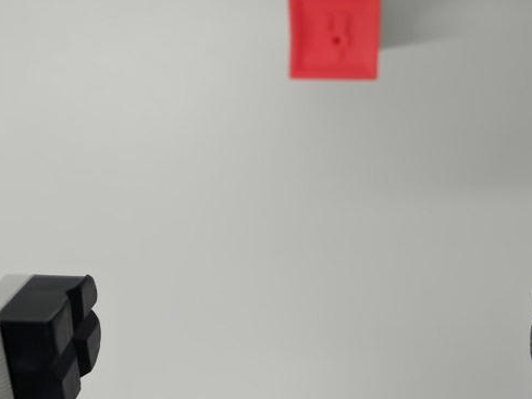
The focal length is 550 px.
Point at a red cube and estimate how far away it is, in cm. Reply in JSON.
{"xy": [334, 30], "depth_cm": 32.9}
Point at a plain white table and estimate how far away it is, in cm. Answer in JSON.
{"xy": [166, 158], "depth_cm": 46.0}
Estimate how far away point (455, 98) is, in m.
0.45
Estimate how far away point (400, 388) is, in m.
0.52
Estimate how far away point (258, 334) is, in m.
0.50
